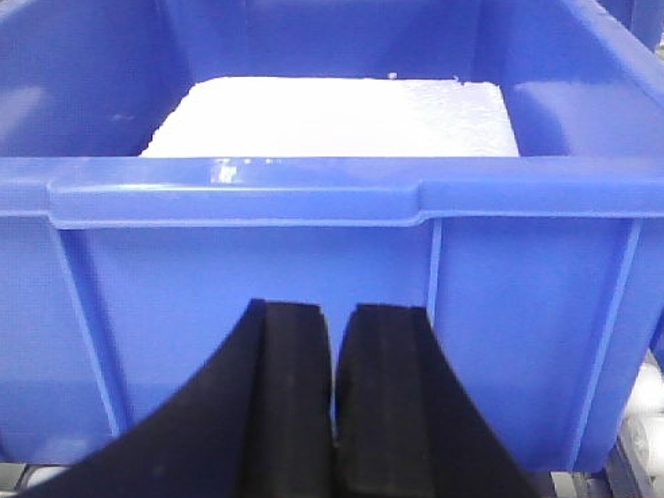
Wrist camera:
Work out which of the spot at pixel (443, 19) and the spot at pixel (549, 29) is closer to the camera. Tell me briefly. The spot at pixel (549, 29).
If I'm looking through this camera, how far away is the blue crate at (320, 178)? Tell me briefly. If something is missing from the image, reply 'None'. 21.3 centimeters.
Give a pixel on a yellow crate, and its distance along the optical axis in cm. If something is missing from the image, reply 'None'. None
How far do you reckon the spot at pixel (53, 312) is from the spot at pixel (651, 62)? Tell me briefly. 27.2 centimeters or so.
